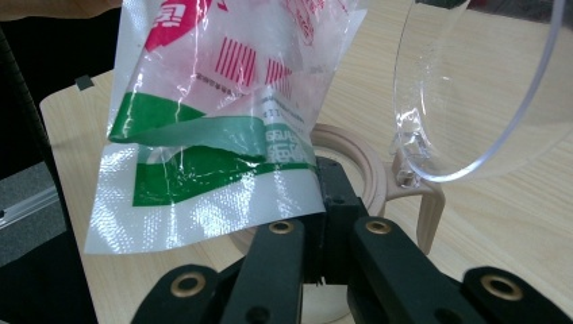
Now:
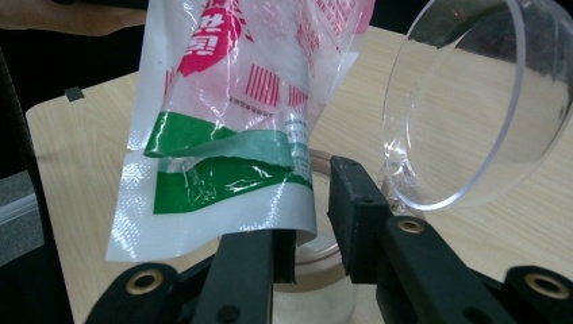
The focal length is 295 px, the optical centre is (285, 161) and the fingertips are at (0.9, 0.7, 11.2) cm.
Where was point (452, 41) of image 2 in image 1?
[462, 1]
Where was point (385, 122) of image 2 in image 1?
[396, 91]
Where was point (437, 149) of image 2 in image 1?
[454, 119]
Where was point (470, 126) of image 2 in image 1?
[492, 92]
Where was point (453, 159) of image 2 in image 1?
[472, 128]
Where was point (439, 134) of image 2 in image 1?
[457, 103]
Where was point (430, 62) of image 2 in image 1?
[443, 27]
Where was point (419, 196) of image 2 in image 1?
[435, 167]
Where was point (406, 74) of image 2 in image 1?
[416, 41]
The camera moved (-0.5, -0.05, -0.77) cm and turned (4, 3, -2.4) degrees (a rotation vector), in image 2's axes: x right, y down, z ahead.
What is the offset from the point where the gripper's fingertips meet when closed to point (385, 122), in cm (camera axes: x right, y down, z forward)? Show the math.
Same point in image 1: (396, 91)
Lens distortion: small
With the camera's turn undone = (396, 91) rotated by (-4, -3, 2.4) degrees = (380, 118)
Parallax in x = 380 - 385 = -5 px, too small to triangulate
Estimated depth ≈ 14.5 cm
Right of the camera = (x - centre x) · depth / focal length = (385 - 285) · 14.5 / 295 = 4.9 cm
Down from the camera = (y - centre y) · depth / focal length = (122 - 161) · 14.5 / 295 = -1.9 cm
From the fingertips = (right, down, depth) - fingertips = (4.9, -1.9, 14.5) - (0.9, 0.7, 11.2) = (4.0, -2.6, 3.3) cm
Between the fingers? no
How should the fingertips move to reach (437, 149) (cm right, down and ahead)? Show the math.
Same point in image 1: (454, 119)
Lens distortion: small
With the camera's turn undone = (454, 119) rotated by (-4, -3, 2.4) degrees = (434, 147)
Parallax in x = 434 - 437 = -3 px, too small to triangulate
Estimated depth ≈ 13.4 cm
Right of the camera = (x - centre x) · depth / focal length = (437 - 285) · 13.4 / 295 = 6.9 cm
Down from the camera = (y - centre y) · depth / focal length = (149 - 161) · 13.4 / 295 = -0.5 cm
From the fingertips = (right, down, depth) - fingertips = (6.9, -0.5, 13.4) - (0.9, 0.7, 11.2) = (6.0, -1.2, 2.2) cm
Between the fingers? no
